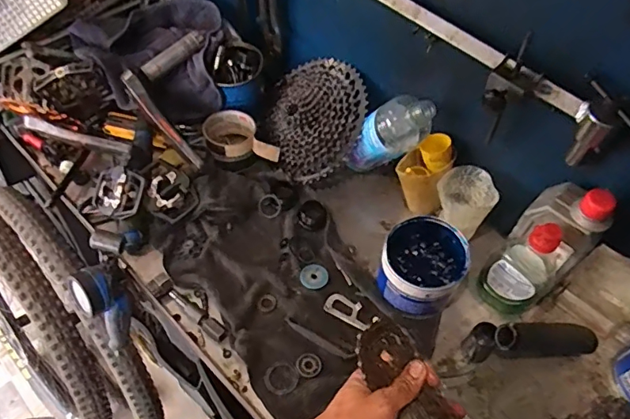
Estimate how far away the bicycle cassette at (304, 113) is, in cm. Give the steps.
Edges: (349, 63), (286, 175)
Real size ≈ 19.4 cm
Size in the image = sqrt((349 - 286)^2 + (175 - 63)^2) = 129 px
Focal length ≈ 500 px
Depth = focal length * real size / size in the image = 500 * 19.4 / 129 = 75.2 cm
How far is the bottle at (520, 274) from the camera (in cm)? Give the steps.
Edges: (557, 224), (489, 305)
Real size ≈ 12.9 cm
Size in the image = sqrt((557 - 489)^2 + (305 - 224)^2) = 106 px
Depth = focal length * real size / size in the image = 500 * 12.9 / 106 = 60.8 cm
